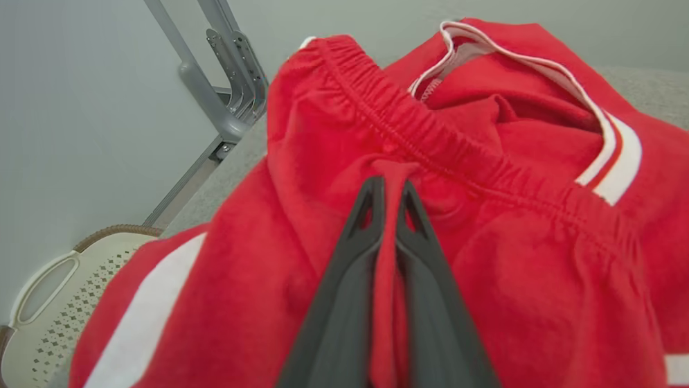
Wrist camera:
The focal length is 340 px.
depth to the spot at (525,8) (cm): 38.6
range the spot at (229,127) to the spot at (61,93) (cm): 26.6
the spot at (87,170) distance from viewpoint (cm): 49.3
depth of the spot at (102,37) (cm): 47.4
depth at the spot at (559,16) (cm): 38.4
